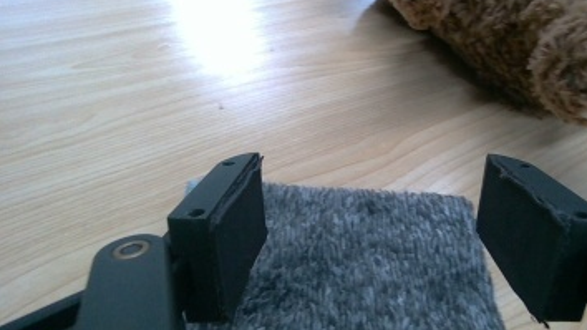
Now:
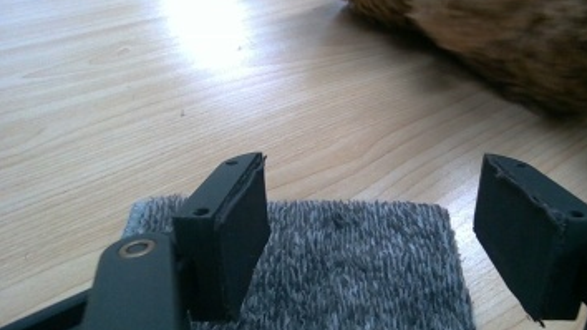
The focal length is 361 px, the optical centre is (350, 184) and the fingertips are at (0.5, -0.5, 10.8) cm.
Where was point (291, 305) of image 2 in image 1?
[331, 278]
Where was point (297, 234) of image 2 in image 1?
[336, 216]
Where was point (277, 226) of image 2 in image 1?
[318, 208]
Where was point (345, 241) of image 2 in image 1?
[377, 225]
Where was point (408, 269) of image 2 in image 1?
[436, 251]
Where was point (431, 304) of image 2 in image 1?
[457, 283]
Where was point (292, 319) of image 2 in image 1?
[332, 290]
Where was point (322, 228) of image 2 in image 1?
[357, 212]
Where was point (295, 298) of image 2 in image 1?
[335, 271]
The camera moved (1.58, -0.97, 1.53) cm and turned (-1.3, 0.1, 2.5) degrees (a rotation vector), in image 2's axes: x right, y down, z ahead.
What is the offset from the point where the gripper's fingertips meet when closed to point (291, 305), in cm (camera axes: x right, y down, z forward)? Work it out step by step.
Same point in image 1: (331, 278)
Lens distortion: small
With the camera's turn undone = (331, 278) rotated by (1.3, -0.1, -2.5) degrees = (334, 270)
Parallax in x = 334 − 291 = 43 px
Pixels from centre = 334 − 350 = -16 px
Depth = (focal length × move right − pixels from centre × move ahead) ÷ parallax = (361 × 1.58 − (-16) × 1.53) ÷ 43 = (570.38 − (-24.48)) ÷ 43 = 594.86 ÷ 43 = 13.8 cm
Right of the camera = (x − centre x) × depth ÷ focal length = (291 − 350) × 13.8 ÷ 361 = -2.3 cm
Down from the camera = (y − centre y) × depth ÷ focal length = (305 − 184) × 13.8 ÷ 361 = 4.6 cm
From the fingertips = (right, down, depth) − fingertips = (-2.3, 4.6, 13.8) − (0.5, -0.5, 10.8) = (-2.8, 5.1, 3.0) cm
Would the fingertips close on that exact spot? no
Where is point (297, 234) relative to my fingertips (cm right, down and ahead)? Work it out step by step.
Same point in image 1: (336, 216)
Lens distortion: small
With the camera's turn undone = (336, 216) rotated by (1.3, -0.1, -2.5) degrees = (337, 208)
Parallax in x = 337 − 297 = 40 px
Pixels from centre = 337 − 350 = -13 px
Depth = (focal length × move right − pixels from centre × move ahead) ÷ parallax = (361 × 1.58 − (-13) × 1.53) ÷ 40 = (570.38 − (-19.89)) ÷ 40 = 590.27 ÷ 40 = 14.8 cm
Right of the camera = (x − centre x) × depth ÷ focal length = (297 − 350) × 14.8 ÷ 361 = -2.2 cm
Down from the camera = (y − centre y) × depth ÷ focal length = (234 − 184) × 14.8 ÷ 361 = 2.0 cm
From the fingertips = (right, down, depth) − fingertips = (-2.2, 2.0, 14.8) − (0.5, -0.5, 10.8) = (-2.7, 2.5, 4.0) cm
Would the fingertips close on that exact spot? no
